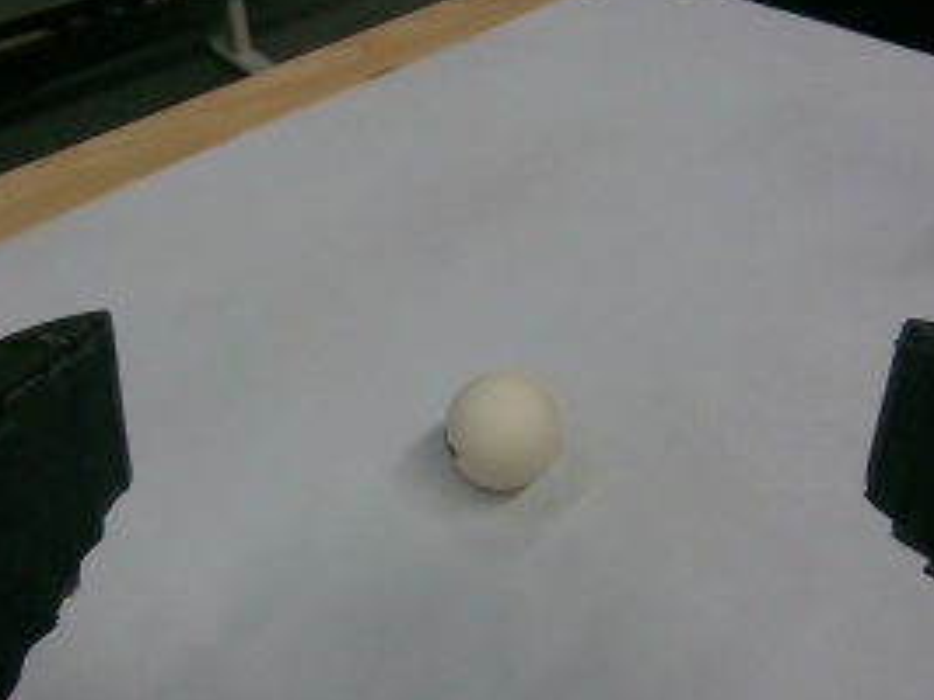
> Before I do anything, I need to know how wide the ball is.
3.9 cm.
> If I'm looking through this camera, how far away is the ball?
24.7 cm.
